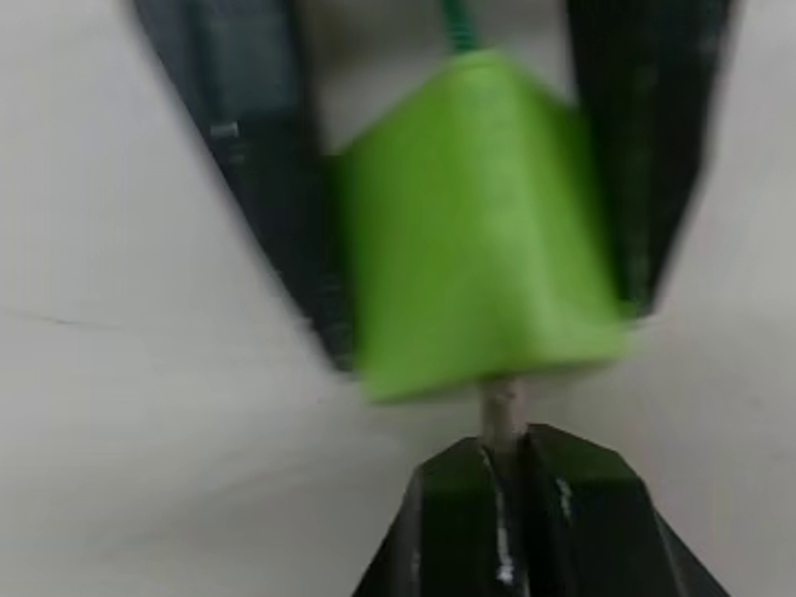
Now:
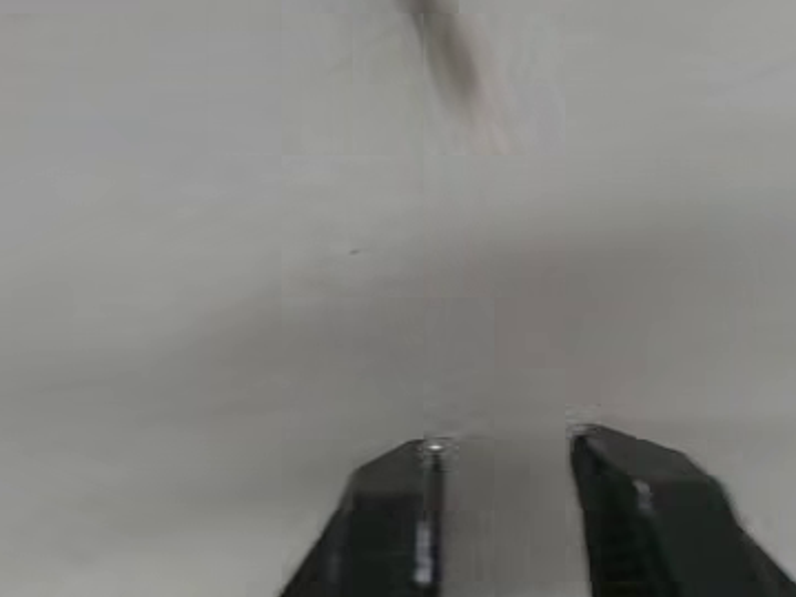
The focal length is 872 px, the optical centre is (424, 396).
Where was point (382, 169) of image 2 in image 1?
hidden
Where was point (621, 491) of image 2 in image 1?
on the gripper
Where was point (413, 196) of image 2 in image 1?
hidden
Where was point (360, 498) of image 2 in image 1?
on the gripper
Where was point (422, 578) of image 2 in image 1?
on the gripper
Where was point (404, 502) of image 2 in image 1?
on the gripper
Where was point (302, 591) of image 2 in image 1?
on the gripper
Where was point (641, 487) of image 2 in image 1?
on the gripper
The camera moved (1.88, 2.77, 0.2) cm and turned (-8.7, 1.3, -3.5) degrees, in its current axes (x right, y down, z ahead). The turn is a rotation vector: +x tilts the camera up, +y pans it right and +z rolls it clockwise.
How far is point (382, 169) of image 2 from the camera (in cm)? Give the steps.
Same point in image 1: hidden, so can't triangulate
Depth ~ 10.0 cm
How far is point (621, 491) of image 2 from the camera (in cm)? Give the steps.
Same point in image 1: it moves with the camera, so can't triangulate
Depth ~ 7.7 cm
